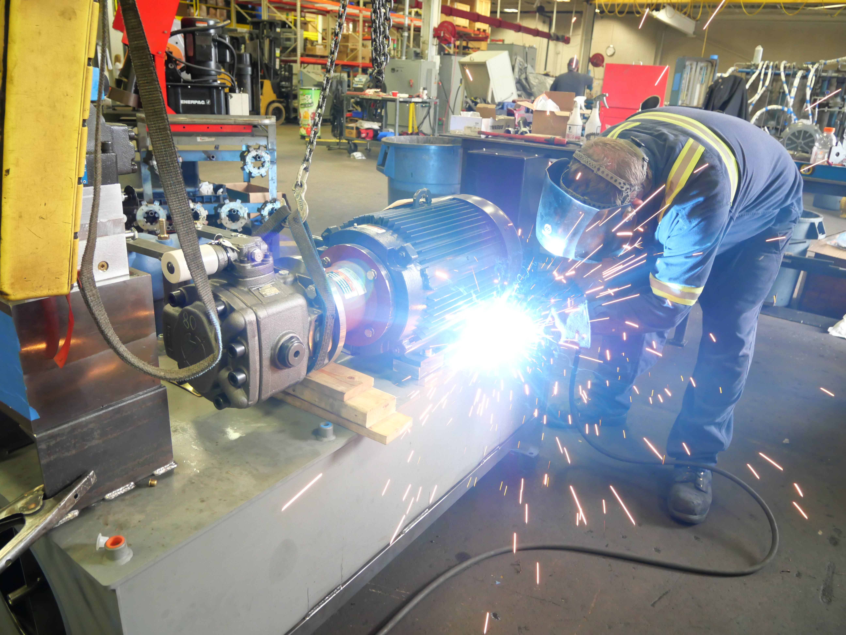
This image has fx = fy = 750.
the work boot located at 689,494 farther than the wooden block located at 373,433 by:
0.70 m
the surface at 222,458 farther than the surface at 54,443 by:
0.25 m
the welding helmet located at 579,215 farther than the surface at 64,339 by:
0.70 m
